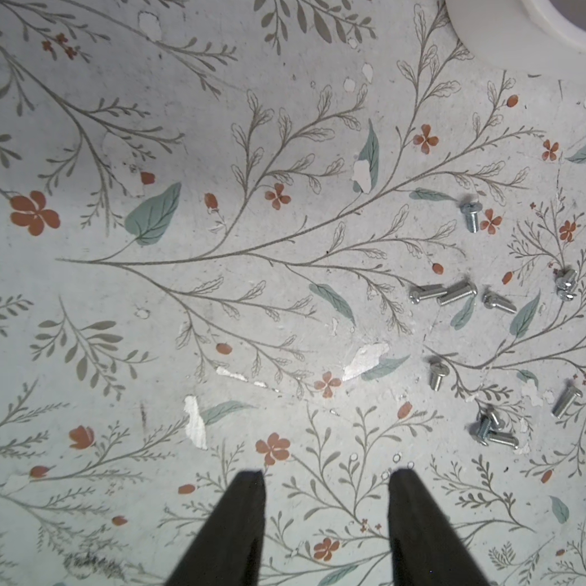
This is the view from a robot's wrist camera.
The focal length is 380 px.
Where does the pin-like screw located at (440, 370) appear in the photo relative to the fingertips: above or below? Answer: In the photo, the pin-like screw located at (440, 370) is above the fingertips.
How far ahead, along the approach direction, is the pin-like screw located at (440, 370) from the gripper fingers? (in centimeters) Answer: Roughly 11.4 cm ahead of the tips.
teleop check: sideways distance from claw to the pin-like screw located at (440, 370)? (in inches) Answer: 2.5 in right, roughly.
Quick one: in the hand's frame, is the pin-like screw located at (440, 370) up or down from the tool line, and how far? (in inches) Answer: You'd move 2.4 in down.
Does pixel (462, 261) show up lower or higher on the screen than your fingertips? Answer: In the photo, pixel (462, 261) appears higher than the fingertips.
